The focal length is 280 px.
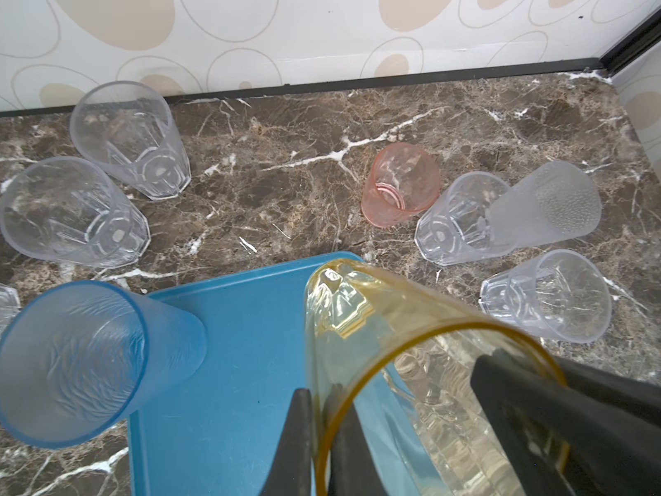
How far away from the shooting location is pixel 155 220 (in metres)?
0.315

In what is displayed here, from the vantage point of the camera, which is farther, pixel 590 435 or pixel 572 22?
pixel 572 22

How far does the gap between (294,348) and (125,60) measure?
14.71 inches

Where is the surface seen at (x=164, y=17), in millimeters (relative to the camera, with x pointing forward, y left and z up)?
(295, 180, 233)

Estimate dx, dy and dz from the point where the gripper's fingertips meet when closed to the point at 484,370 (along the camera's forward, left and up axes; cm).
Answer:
(1.5, -6.3, 0.7)

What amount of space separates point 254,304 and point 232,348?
4.7 cm

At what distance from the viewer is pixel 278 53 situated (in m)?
0.368

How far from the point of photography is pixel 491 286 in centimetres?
34.7

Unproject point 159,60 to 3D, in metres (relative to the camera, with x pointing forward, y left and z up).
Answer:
(0.334, 0.210, 0.214)

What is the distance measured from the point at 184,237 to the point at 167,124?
0.371ft

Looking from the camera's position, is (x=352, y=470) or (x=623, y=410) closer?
(x=352, y=470)

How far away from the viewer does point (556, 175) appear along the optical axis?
0.299 metres

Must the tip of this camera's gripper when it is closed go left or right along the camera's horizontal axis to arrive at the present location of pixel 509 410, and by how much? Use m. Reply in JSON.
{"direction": "right", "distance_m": 0.066}

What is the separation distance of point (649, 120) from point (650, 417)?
680 millimetres

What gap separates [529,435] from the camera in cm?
9.3

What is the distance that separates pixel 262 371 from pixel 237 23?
1.211 ft

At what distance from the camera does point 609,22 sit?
1.498 feet

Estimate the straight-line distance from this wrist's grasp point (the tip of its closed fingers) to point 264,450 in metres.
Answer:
0.235

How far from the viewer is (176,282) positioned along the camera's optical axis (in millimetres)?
303

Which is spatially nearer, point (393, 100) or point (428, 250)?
point (428, 250)

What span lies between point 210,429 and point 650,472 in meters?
0.308

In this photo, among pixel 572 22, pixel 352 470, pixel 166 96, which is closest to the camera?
pixel 352 470

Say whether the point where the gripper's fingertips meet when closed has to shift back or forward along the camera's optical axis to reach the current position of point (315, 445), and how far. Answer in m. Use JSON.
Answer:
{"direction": "back", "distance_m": 0.021}

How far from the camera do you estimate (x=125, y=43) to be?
0.307 m

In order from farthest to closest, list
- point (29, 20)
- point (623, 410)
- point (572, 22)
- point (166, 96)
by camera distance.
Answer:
point (572, 22)
point (166, 96)
point (29, 20)
point (623, 410)

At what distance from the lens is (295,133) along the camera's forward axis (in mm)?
369

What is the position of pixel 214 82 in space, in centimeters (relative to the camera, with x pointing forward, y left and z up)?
(37.7, 16.0, 21.2)
